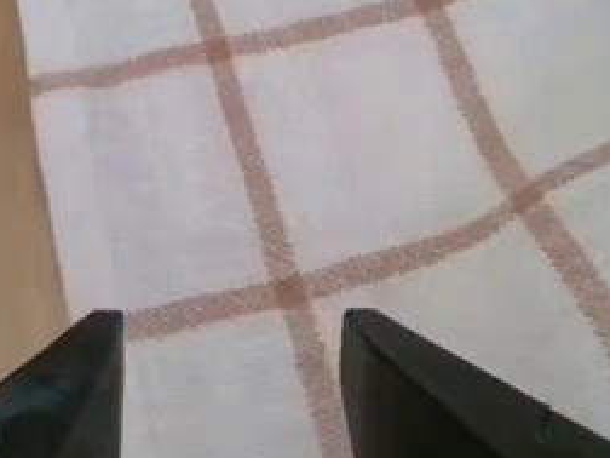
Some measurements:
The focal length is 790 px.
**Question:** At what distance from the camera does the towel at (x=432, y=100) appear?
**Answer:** 199 millimetres.

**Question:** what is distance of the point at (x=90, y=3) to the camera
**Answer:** 203 millimetres.

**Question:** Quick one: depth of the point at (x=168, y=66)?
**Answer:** 197 millimetres.

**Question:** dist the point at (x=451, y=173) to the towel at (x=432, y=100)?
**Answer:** 20 millimetres.

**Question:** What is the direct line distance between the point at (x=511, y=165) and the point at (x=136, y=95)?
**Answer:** 91 millimetres.

